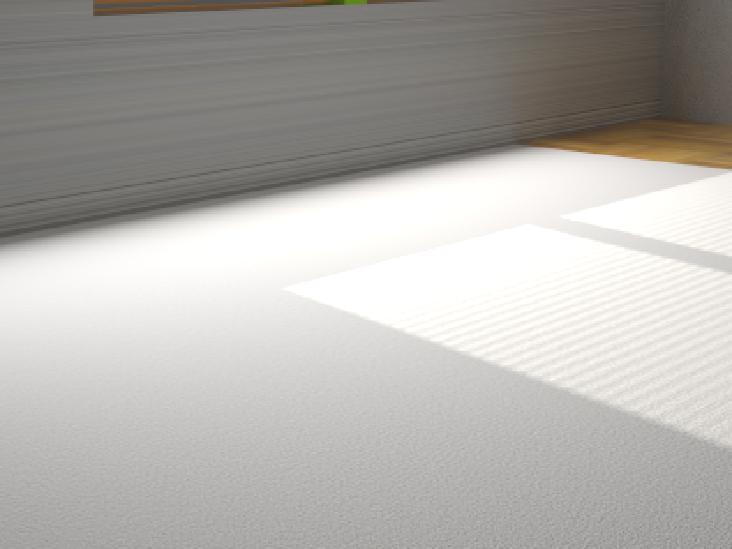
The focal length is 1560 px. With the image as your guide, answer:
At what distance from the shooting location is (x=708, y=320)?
3957 millimetres

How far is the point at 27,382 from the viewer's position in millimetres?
3369

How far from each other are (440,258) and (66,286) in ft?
3.61

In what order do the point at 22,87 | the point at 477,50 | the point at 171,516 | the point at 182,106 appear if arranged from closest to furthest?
the point at 171,516
the point at 22,87
the point at 182,106
the point at 477,50

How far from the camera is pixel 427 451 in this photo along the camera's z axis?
2978 mm

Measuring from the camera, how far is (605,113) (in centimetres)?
762

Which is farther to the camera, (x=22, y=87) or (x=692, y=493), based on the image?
(x=22, y=87)

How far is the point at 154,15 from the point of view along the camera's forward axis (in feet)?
16.9

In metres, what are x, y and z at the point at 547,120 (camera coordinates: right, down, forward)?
(0.84, -0.71, 7.20)

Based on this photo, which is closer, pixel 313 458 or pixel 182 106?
pixel 313 458

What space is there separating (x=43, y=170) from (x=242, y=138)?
910 millimetres

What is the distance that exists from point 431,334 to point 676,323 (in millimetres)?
629

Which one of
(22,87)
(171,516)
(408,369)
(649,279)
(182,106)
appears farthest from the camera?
(182,106)

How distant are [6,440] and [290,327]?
0.98m

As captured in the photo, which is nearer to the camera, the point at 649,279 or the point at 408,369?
the point at 408,369

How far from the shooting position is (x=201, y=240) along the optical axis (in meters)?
4.82

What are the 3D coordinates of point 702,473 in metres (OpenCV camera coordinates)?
(0.61, 0.36, 2.88)

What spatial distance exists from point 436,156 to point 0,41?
234 centimetres

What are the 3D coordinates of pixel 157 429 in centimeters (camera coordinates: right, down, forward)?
(-40, 29, 308)

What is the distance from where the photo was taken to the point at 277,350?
3.63 m

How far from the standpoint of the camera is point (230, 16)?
545 cm

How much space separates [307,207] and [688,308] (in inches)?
67.4

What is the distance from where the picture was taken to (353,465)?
2.90m
